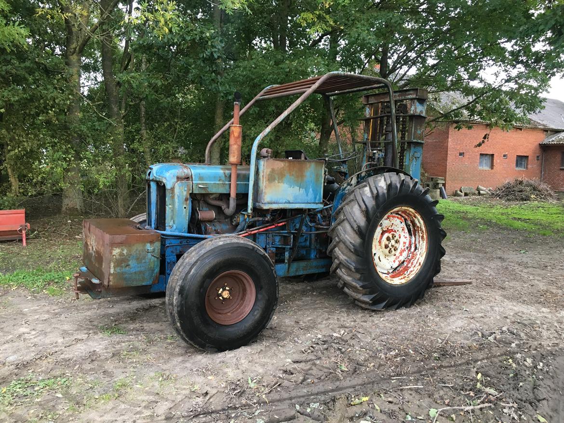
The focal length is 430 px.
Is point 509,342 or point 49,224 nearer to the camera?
point 509,342

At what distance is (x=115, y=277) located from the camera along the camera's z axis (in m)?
3.45

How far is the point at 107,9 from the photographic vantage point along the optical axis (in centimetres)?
864

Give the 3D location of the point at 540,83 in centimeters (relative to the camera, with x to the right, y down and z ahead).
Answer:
(601, -298, 994)

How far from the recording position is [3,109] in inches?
288

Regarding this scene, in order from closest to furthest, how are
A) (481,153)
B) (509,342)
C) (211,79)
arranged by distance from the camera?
(509,342) → (211,79) → (481,153)

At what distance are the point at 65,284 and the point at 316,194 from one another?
3482 mm

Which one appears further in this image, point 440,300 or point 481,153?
point 481,153

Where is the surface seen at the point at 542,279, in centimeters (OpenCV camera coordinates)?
(363, 95, 596)

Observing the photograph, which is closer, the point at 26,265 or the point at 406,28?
the point at 26,265

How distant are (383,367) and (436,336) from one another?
0.85m

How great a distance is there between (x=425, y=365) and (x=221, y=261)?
1800 millimetres

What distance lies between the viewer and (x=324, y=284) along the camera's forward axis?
564 centimetres

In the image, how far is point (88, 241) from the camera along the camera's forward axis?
4.04 metres

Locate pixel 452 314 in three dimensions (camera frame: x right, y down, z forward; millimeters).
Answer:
(1774, 1071, 4445)

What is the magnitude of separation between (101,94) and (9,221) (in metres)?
4.04

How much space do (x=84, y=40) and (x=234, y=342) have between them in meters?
7.80

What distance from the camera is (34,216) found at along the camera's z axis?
9.73 metres

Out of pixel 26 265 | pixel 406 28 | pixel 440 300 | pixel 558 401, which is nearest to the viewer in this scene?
pixel 558 401

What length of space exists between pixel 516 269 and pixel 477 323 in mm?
2878

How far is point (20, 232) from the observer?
24.8ft

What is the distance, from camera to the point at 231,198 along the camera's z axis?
154 inches

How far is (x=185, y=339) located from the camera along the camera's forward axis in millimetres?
3318
